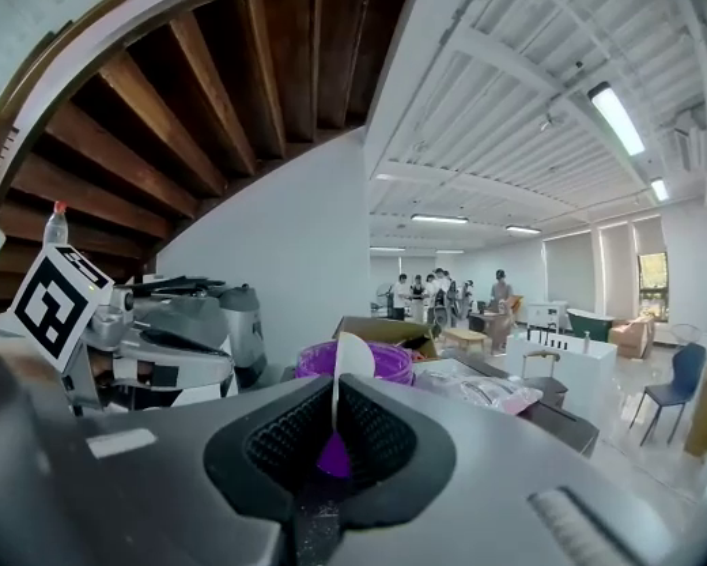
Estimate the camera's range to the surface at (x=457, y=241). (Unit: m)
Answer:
The camera is separated from the surface at (x=457, y=241) by 4.54 m.
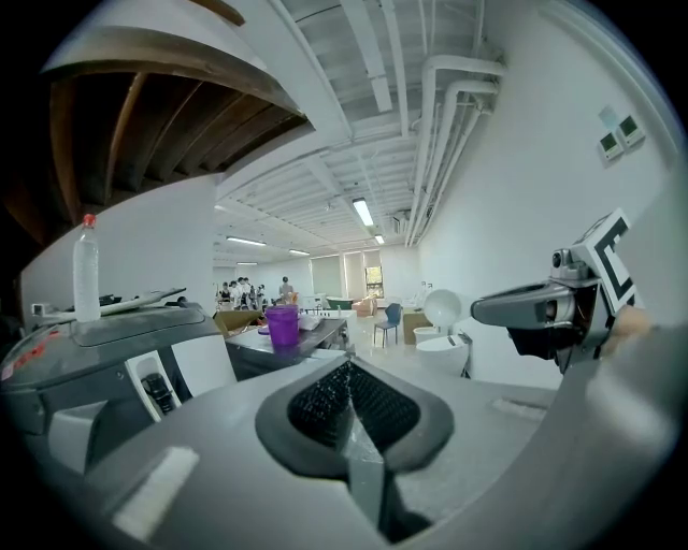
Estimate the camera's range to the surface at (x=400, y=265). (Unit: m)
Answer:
The camera is separated from the surface at (x=400, y=265) by 4.96 m.
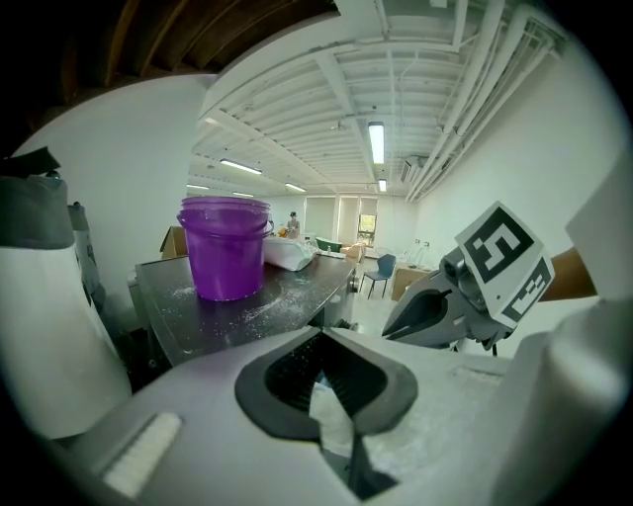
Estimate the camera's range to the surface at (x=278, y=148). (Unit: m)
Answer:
The camera is separated from the surface at (x=278, y=148) by 2.62 m.
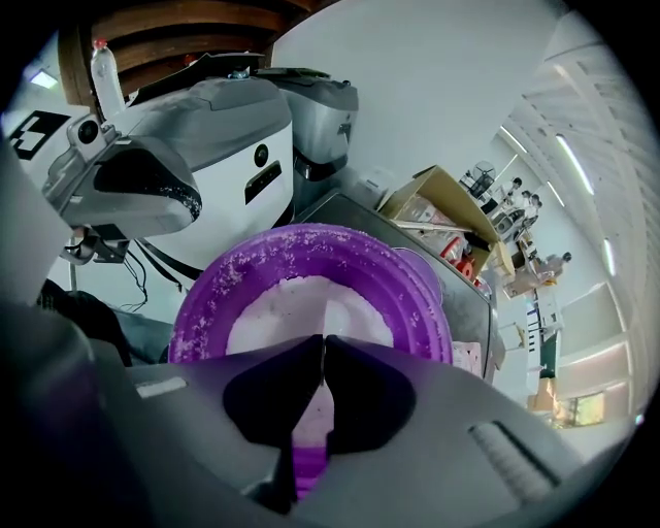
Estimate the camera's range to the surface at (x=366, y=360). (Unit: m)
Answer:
The camera is separated from the surface at (x=366, y=360) by 0.07 m.
